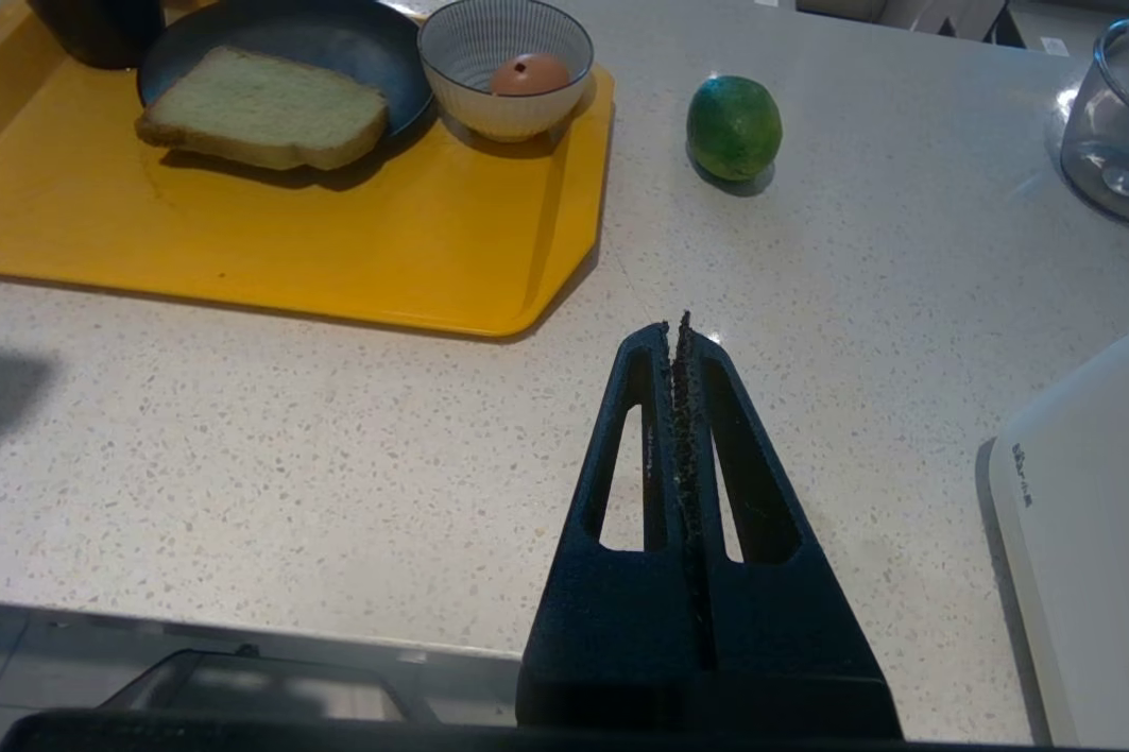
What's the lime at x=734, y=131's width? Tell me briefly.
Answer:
It's about 0.063 meters across.
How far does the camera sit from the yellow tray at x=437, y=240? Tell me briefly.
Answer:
Depth: 0.441 meters.
